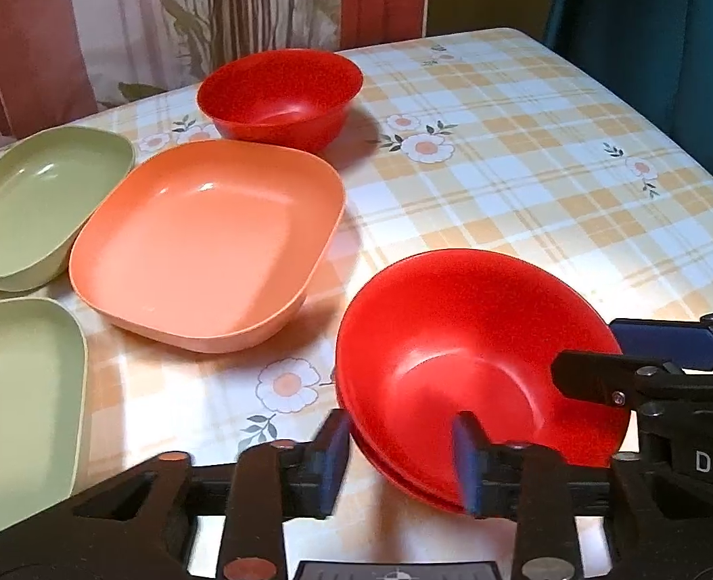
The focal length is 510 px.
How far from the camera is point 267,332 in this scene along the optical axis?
0.239 m

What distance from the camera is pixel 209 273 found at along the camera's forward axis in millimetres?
285

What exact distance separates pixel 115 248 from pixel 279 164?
11.6 centimetres

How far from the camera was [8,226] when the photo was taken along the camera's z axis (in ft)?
1.018

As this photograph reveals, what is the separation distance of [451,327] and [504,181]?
0.170 metres

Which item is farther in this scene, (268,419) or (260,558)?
(268,419)

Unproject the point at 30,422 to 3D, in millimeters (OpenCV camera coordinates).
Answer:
(-172, 67, 218)

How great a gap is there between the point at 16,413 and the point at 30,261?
0.118m

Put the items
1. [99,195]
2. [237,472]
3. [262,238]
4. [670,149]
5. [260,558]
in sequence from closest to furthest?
[260,558] < [237,472] < [262,238] < [99,195] < [670,149]

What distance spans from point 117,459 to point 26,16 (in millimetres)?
461

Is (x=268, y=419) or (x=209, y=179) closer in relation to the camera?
(x=268, y=419)

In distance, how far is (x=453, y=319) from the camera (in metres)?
0.217

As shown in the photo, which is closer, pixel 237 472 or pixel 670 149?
pixel 237 472

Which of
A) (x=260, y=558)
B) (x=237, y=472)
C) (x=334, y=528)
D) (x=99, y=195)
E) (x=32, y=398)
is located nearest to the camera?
(x=260, y=558)

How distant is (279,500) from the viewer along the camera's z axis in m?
0.080

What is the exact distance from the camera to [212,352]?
0.781 ft

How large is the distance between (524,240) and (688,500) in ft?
0.830

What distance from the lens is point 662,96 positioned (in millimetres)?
408

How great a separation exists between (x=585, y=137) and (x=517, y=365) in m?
0.271

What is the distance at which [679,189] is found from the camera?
347mm

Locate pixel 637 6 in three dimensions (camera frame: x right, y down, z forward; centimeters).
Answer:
(28.3, -29.8, 40.3)

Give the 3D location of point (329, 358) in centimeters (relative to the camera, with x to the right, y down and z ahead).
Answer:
(-1.4, 3.4, 25.3)

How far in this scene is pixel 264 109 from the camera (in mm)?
383
